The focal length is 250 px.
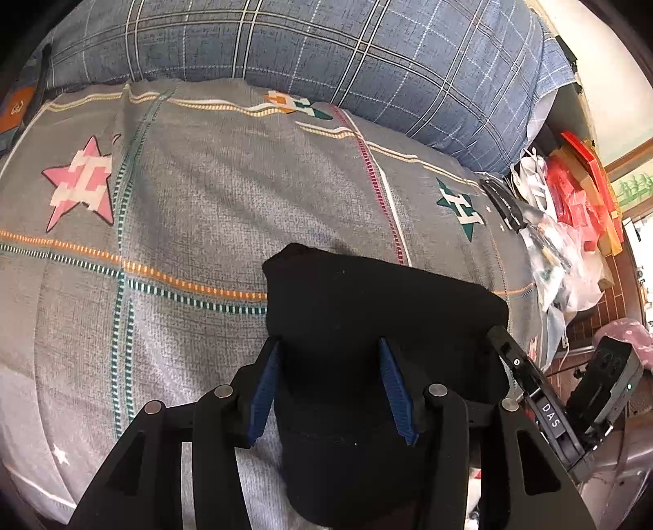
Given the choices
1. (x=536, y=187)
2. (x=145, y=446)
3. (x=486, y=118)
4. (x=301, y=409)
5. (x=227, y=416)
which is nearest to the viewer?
(x=145, y=446)

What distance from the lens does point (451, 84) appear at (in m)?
0.231

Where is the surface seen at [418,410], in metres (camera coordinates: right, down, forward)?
(0.027, 0.040, 0.066)

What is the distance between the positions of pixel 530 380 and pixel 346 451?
126mm

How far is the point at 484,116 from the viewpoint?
0.898 feet

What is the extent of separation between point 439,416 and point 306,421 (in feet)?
0.258

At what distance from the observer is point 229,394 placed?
70 millimetres

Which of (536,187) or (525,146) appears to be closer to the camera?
(525,146)

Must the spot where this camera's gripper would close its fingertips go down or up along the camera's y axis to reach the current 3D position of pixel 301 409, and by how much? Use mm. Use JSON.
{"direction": "down", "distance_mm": 32}

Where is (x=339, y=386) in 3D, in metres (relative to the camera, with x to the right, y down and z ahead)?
(0.006, 0.053, 0.117)

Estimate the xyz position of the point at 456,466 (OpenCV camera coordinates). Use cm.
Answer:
(3.0, 4.4, 4.1)

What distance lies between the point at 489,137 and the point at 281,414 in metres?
0.475

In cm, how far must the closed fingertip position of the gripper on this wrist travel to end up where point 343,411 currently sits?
3.7

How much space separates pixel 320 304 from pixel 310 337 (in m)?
0.017

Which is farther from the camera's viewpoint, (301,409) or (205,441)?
(301,409)

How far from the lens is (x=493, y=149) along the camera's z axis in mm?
337

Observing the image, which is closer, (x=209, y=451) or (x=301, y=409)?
(x=209, y=451)

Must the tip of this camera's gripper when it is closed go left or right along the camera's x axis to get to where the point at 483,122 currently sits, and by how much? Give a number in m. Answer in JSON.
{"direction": "right", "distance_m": 0.246}

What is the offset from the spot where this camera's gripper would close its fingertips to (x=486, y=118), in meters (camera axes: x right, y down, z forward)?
(0.249, -0.286, 0.145)

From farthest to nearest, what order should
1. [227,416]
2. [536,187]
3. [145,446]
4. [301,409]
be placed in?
[536,187] > [301,409] > [227,416] > [145,446]

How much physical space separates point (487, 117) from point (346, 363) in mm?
411

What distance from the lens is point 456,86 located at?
232mm

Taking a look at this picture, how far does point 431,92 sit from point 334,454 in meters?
0.398

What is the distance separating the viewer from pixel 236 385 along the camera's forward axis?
0.076m

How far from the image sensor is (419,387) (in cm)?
7.5

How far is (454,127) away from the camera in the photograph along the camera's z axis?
30.3 centimetres

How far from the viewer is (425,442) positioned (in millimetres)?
60
